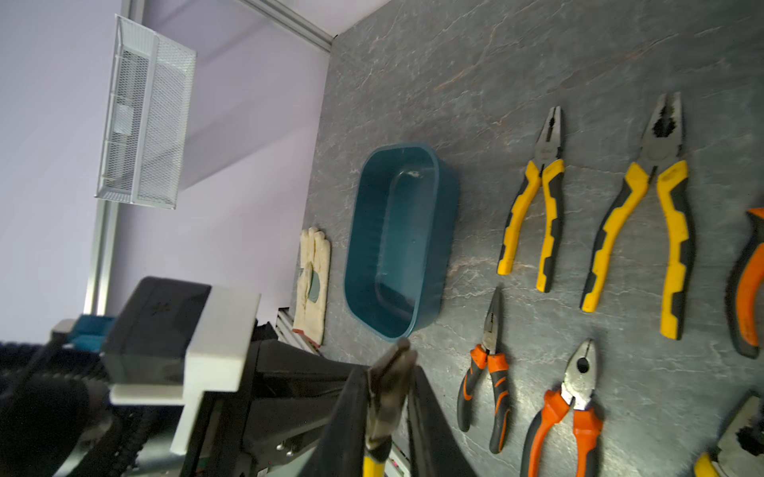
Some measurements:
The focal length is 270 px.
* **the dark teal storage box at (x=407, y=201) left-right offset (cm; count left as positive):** -3.4
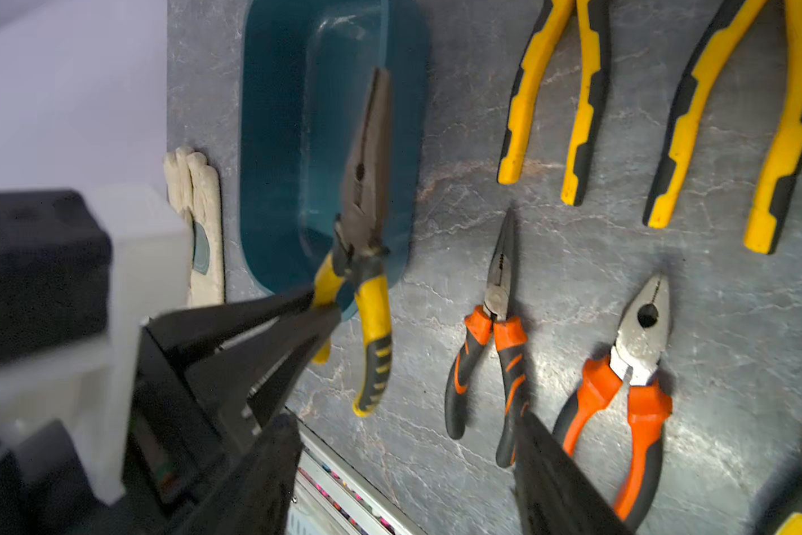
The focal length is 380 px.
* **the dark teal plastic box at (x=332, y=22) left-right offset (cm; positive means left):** 6.4
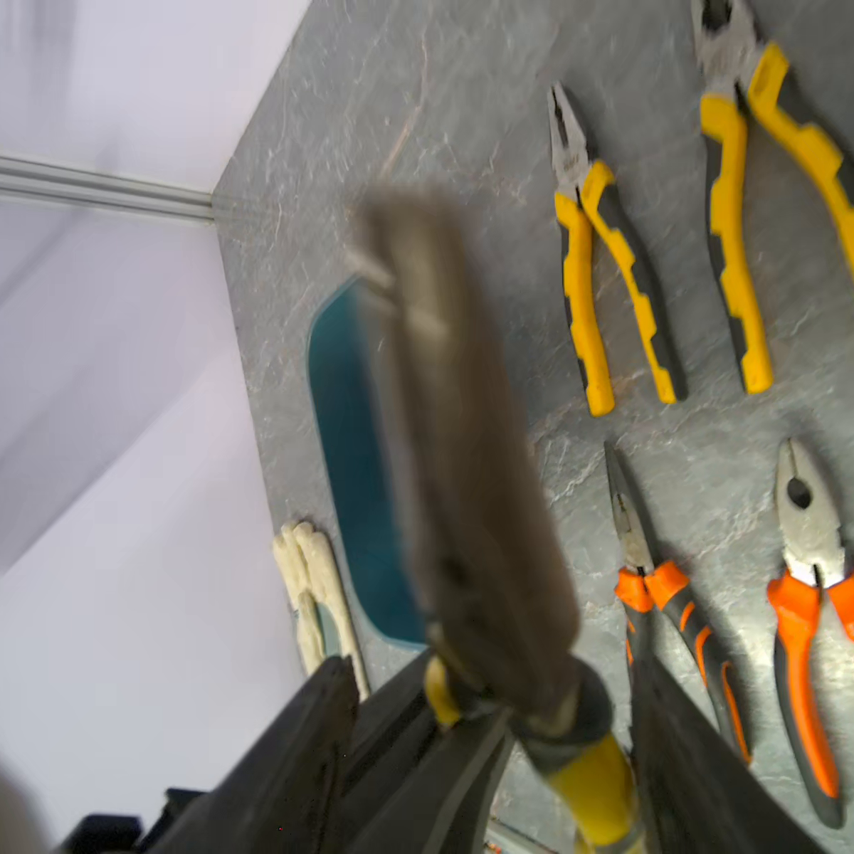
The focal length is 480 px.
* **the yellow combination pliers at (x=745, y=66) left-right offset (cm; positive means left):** -10.8
